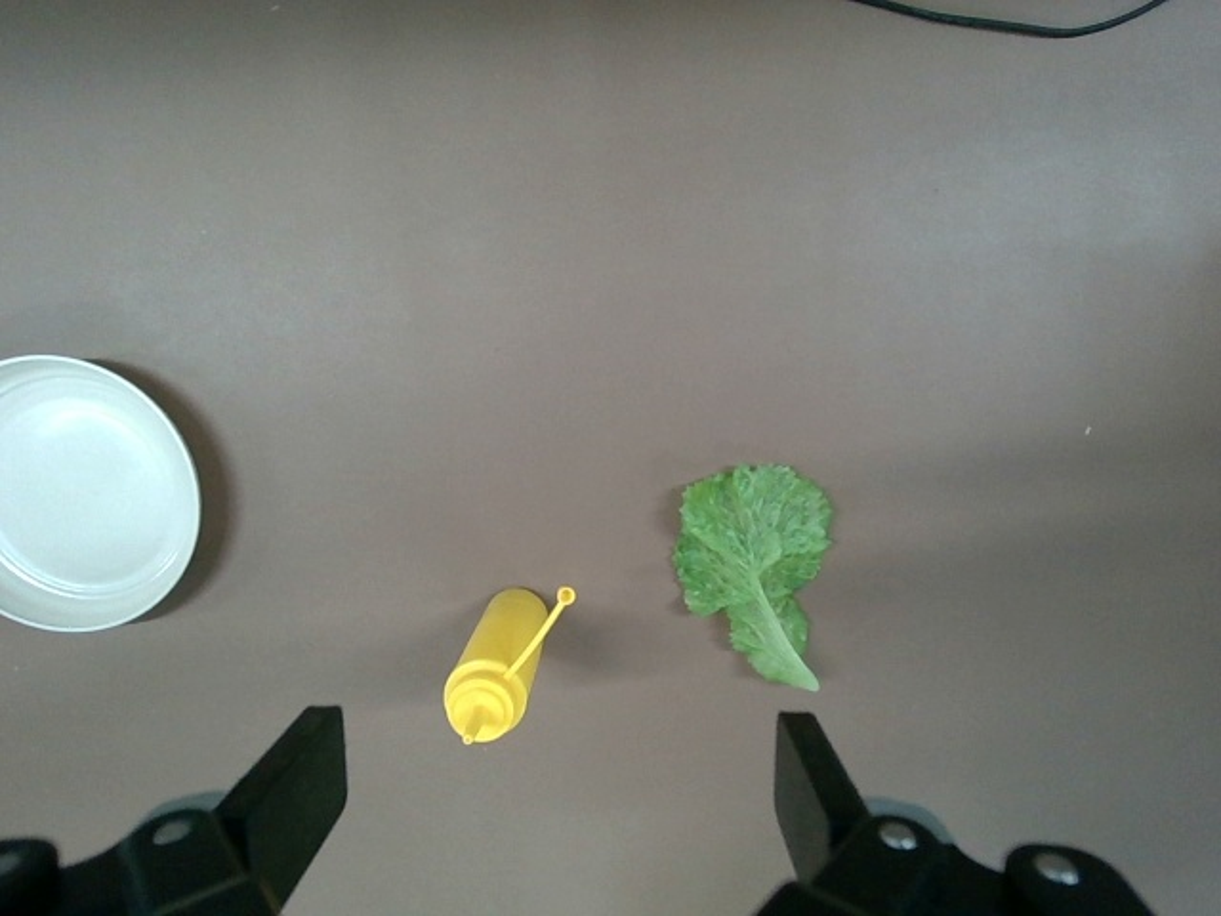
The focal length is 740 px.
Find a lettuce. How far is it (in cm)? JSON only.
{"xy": [750, 552], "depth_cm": 52.9}
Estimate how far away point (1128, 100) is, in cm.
50.5
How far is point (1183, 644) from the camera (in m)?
0.56
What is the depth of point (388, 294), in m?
0.52
